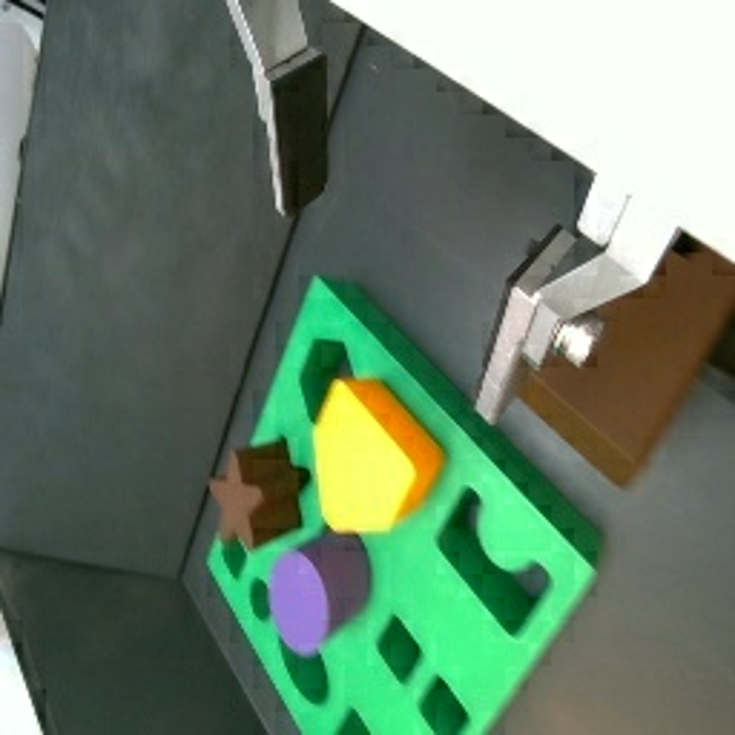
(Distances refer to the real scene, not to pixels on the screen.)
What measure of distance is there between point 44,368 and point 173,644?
0.243 metres

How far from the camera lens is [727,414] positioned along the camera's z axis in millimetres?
241

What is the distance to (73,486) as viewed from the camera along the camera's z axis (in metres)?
0.450

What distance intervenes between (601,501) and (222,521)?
25.3 cm

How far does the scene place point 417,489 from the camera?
0.831ft

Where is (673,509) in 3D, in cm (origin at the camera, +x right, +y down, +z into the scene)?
(18.0, 6.0, 25.6)

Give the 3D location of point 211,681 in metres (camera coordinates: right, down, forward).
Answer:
(-0.151, 0.238, 0.455)

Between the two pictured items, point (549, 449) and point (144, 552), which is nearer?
point (549, 449)

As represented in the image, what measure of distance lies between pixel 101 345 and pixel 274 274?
165 mm

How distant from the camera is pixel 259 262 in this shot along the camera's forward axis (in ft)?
1.333

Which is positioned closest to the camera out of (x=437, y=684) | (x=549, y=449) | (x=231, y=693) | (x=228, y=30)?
(x=549, y=449)

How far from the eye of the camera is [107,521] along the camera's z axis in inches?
18.53

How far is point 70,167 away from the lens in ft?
1.168

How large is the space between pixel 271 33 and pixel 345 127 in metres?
0.241

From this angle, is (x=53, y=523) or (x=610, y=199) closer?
(x=610, y=199)

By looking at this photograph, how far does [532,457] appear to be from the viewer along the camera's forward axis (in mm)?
298

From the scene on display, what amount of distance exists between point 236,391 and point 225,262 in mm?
99

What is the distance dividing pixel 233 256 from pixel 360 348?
0.157 metres

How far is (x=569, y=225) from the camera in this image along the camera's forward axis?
283 millimetres

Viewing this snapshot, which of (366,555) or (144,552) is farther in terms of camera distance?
(144,552)

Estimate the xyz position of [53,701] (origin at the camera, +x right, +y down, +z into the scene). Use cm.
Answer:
(-27.6, 22.5, 40.2)

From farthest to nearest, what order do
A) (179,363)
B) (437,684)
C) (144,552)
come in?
(144,552)
(179,363)
(437,684)

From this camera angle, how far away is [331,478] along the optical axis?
0.869ft
